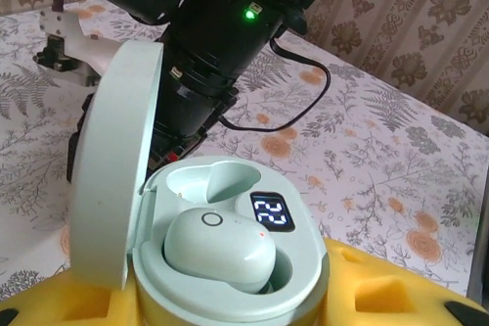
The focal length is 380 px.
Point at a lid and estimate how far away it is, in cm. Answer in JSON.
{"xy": [115, 136], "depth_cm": 5.6}
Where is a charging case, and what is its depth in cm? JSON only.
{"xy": [122, 214], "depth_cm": 5.9}
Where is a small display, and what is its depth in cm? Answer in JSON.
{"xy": [272, 212], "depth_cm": 8.7}
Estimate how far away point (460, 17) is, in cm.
66.3
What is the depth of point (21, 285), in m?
0.290
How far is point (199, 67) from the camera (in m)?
0.226
